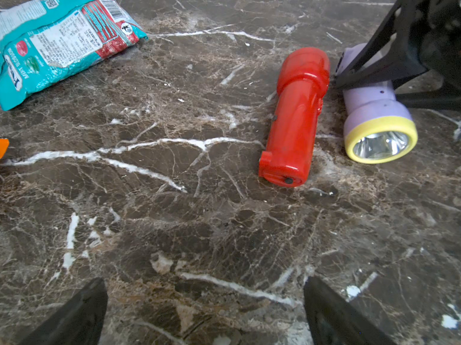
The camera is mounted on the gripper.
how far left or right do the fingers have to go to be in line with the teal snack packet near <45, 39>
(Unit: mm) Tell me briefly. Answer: Roughly 168mm left.
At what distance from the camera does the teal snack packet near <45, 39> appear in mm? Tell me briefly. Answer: The camera is 212mm from the teal snack packet near <45, 39>.
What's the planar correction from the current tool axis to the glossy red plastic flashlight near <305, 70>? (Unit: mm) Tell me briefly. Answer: It's 89mm right and 86mm up.
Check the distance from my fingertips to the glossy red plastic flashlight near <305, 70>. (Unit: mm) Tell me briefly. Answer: Distance is 183mm.
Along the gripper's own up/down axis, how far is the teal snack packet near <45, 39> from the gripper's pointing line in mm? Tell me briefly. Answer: Just 113mm up.
